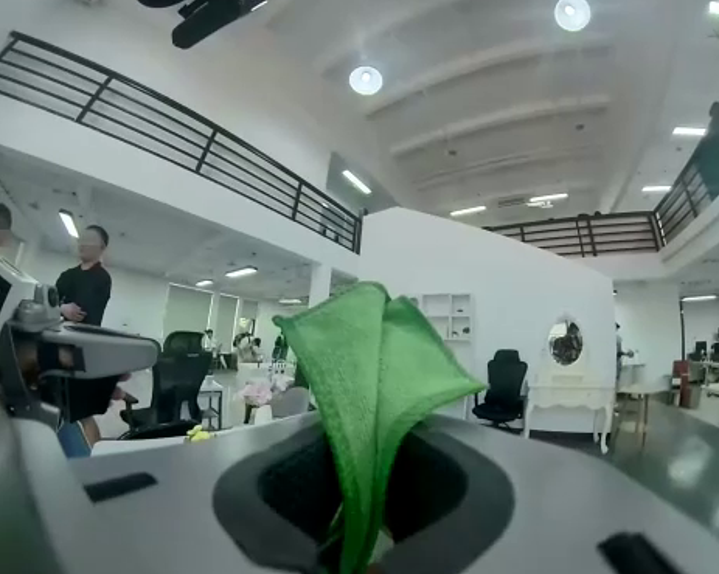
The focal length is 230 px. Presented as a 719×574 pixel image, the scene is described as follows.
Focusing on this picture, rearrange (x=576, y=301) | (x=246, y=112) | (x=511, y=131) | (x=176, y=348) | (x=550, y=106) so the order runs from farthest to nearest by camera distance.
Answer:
(x=511, y=131) → (x=550, y=106) → (x=246, y=112) → (x=576, y=301) → (x=176, y=348)

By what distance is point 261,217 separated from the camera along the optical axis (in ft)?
9.285

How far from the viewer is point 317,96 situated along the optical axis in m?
3.774

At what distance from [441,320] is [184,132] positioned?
4.113m

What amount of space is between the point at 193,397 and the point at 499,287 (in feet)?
11.401

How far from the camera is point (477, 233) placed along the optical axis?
3.136 meters

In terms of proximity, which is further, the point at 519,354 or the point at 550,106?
the point at 550,106

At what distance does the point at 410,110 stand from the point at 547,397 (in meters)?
5.852

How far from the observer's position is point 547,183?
17.471ft

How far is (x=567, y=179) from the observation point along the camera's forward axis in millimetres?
4875

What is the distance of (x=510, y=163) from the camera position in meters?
4.988

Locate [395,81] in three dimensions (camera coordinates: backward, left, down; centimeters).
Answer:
(-385.7, -68.5, -418.7)

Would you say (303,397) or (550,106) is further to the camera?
(550,106)

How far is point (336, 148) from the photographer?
4189mm

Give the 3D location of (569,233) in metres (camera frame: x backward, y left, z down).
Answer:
(-3.597, -4.099, -1.088)

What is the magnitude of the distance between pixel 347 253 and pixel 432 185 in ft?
13.905

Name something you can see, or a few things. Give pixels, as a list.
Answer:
- cloth [375, 363]

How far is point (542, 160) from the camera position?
15.336 ft
